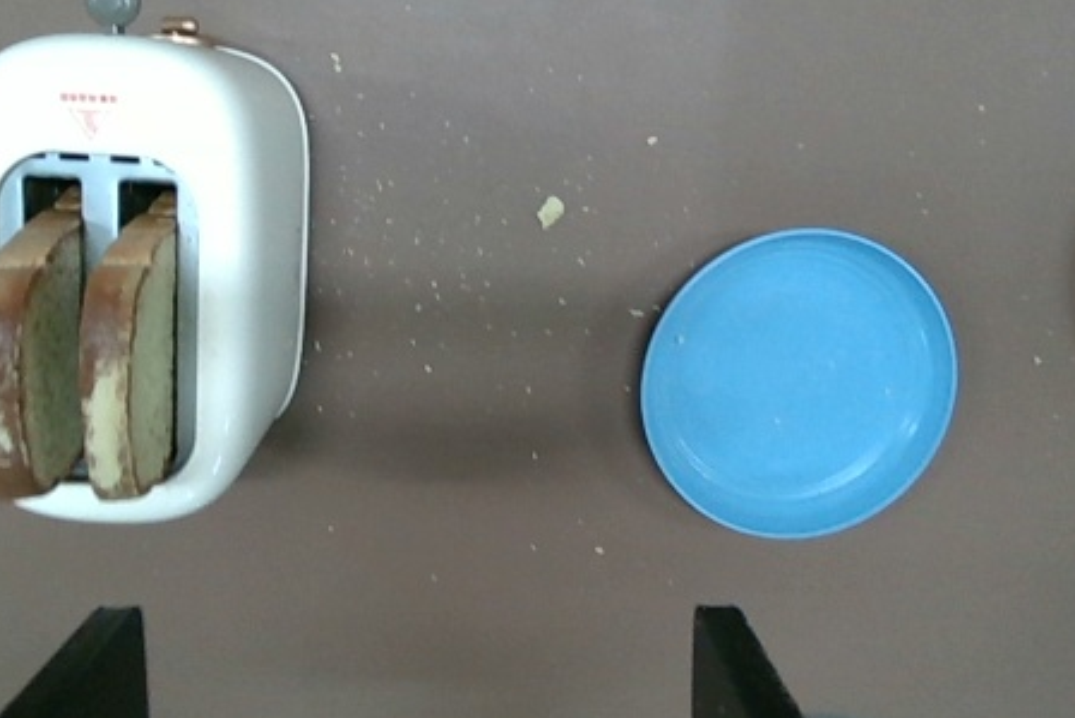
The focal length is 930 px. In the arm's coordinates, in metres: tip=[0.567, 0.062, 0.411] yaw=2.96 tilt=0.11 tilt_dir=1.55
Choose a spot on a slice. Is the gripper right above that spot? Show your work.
Slice: pixel (22, 325)
Where the gripper would land: (450, 243)
Error right in the image ≈ -0.156 m
Error up in the image ≈ 0.011 m (measured in the arm's xy plane; from this camera angle, the point appears below the landing spot)
Image right, in the arm's axes = (cos(yaw), sin(yaw)) = (cos(2.96), sin(2.96)) = (-0.984, 0.181)
Image up, in the arm's axes = (-sin(yaw), cos(yaw)) = (-0.181, -0.984)
Move = error right × image right + error up × image up = -0.156 × (-0.984, 0.181) + 0.011 × (-0.181, -0.984) = (0.152, -0.039) m
New position = tip + move = (0.567, 0.062) + (0.152, -0.039) = (0.719, 0.023) m
Distance to move = √(0.152² + (-0.039)²) = 0.157 m
Lined up (within 0.02 m)? 0.157 ≥ 0.02, so no
